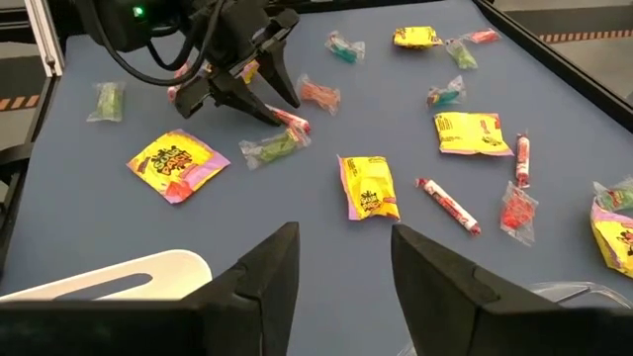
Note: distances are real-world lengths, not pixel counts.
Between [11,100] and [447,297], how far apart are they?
7.476 ft

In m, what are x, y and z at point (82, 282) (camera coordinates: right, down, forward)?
(-0.143, 0.062, 0.192)

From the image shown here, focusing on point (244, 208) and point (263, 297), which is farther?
point (244, 208)

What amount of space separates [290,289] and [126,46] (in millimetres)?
311

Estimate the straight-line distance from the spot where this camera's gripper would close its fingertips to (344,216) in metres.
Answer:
0.212

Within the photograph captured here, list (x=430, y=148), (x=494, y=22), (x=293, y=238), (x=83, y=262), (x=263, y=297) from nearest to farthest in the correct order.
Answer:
(x=263, y=297)
(x=293, y=238)
(x=83, y=262)
(x=430, y=148)
(x=494, y=22)

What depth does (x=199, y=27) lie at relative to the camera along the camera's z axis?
323 mm

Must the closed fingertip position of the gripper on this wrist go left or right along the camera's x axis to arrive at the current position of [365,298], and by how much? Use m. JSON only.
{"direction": "right", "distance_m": 0.029}

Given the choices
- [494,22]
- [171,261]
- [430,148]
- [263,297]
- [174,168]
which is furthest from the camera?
[494,22]

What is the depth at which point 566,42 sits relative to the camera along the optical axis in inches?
92.18

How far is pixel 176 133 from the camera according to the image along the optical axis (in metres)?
0.370

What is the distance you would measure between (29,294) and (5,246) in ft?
0.476

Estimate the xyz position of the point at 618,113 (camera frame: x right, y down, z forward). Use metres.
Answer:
(0.408, -0.091, 0.433)

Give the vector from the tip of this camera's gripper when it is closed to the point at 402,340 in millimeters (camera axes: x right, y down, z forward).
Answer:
(55, 108, 142)

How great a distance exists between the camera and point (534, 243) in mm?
310

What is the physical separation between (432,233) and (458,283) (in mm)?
260

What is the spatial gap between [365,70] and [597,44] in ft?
9.351

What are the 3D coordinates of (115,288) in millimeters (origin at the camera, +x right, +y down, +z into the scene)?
(-142, 76, 222)

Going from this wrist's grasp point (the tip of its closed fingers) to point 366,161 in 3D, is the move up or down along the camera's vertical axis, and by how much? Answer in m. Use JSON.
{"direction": "up", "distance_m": 0.037}

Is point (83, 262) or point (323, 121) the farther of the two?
point (323, 121)

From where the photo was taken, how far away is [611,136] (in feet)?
1.360

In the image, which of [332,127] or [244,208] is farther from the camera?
[332,127]

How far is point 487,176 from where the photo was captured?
36.0 cm

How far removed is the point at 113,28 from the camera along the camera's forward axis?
285 millimetres

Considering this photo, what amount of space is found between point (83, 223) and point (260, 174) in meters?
0.172

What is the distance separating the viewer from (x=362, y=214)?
1.001 feet

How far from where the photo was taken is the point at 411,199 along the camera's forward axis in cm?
33.6
